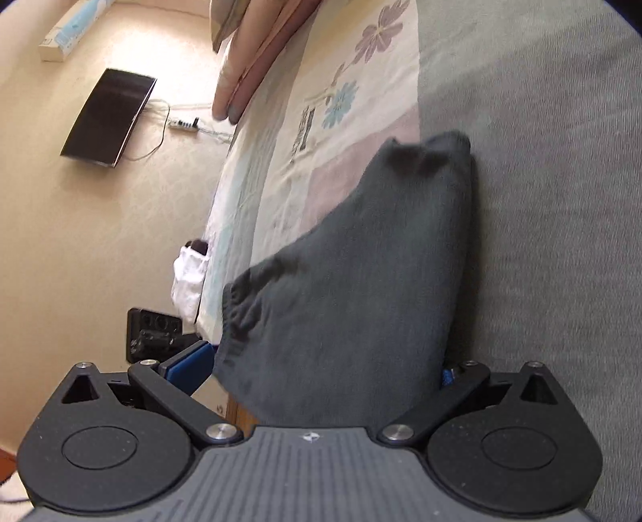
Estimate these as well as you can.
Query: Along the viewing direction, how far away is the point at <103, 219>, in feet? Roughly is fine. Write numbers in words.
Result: five feet
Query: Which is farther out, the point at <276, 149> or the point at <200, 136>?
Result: the point at <200, 136>
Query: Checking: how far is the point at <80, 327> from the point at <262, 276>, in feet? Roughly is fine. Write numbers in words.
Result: six feet
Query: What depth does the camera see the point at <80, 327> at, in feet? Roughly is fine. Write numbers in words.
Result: five feet
